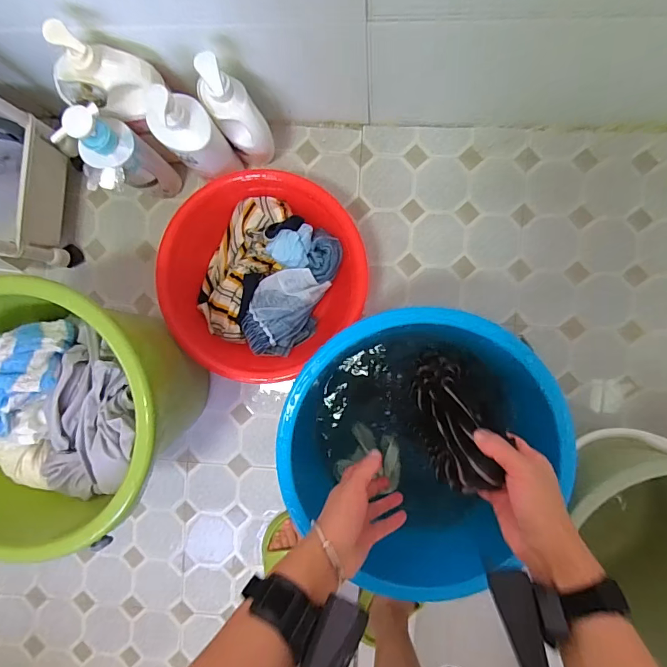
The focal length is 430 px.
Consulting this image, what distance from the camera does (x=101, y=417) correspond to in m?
0.561

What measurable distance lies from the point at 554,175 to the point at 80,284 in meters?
0.900

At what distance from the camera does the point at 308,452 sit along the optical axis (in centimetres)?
56.0

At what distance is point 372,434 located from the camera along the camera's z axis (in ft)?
2.054

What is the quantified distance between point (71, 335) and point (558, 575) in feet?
2.045

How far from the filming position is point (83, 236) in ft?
2.698

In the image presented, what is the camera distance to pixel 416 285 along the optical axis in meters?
0.787

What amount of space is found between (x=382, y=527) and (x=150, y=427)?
0.290m

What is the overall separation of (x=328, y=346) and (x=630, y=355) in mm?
588

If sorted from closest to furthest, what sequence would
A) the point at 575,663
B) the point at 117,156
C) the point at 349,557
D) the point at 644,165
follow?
the point at 575,663 < the point at 349,557 < the point at 117,156 < the point at 644,165

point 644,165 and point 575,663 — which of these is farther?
point 644,165

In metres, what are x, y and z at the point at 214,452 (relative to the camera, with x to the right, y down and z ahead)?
(-0.228, 0.228, 0.823)

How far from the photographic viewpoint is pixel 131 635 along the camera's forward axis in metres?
0.846

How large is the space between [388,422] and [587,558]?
30.2cm

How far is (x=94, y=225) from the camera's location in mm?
821

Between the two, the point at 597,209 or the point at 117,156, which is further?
the point at 597,209

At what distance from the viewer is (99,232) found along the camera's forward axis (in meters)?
0.822

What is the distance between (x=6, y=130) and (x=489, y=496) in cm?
88.8

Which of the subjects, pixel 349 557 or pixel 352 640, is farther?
pixel 349 557

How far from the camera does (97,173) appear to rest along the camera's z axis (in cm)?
63.6

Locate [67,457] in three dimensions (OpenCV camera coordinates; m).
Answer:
(-0.358, 0.167, 0.576)

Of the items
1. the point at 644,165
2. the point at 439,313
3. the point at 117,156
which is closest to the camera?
the point at 439,313

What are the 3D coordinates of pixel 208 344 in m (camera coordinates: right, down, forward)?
(-0.214, 0.019, 0.734)
